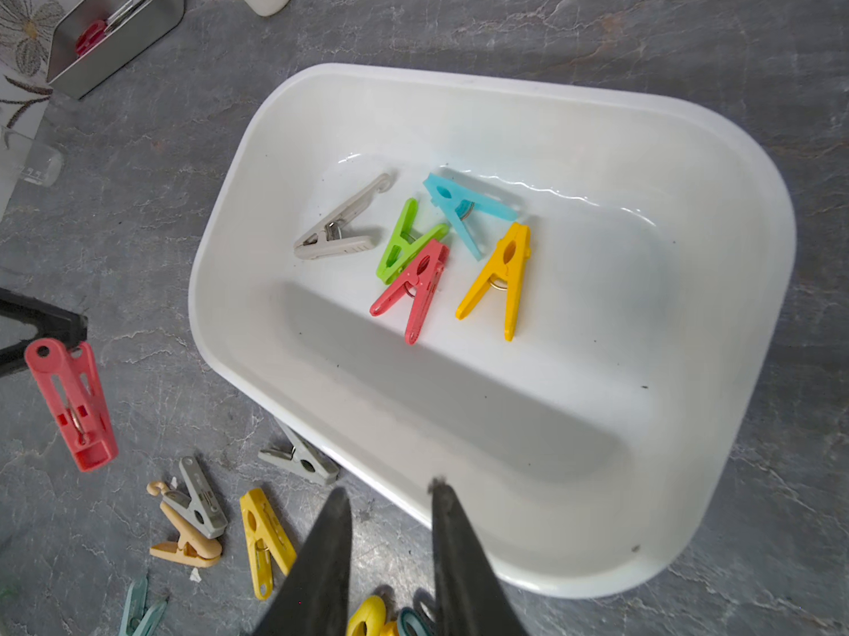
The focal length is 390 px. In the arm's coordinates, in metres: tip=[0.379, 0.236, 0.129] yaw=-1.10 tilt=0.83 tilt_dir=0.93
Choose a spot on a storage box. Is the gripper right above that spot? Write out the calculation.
Storage box: pixel (479, 436)
Where the gripper would land: (482, 460)
Error right in the image ≈ -0.002 m
Error up in the image ≈ 0.010 m
Image right, in the arm's axes = (cos(yaw), sin(yaw)) = (cos(-1.10), sin(-1.10)) = (0.454, -0.891)
Image up, in the arm's axes = (-sin(yaw), cos(yaw)) = (0.891, 0.454)
Move = error right · image right + error up · image up = -0.002 · (0.454, -0.891) + 0.010 · (0.891, 0.454) = (0.008, 0.006) m
Goal = tip + move = (0.379, 0.236) + (0.008, 0.006) = (0.387, 0.242) m
Distance to move = √(0.008² + 0.006²) = 0.010 m
Lined up (within 0.02 m)? 0.010 < 0.02, so yes
